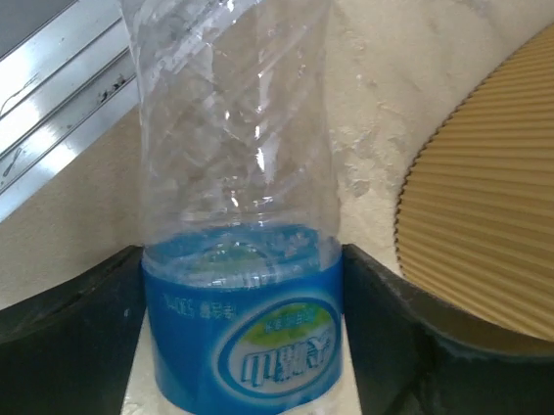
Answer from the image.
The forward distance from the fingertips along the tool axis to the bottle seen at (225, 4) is 6.2 centimeters.
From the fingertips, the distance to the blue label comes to 4.2 centimeters.
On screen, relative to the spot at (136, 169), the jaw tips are lower.
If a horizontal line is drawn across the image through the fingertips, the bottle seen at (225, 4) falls above it.
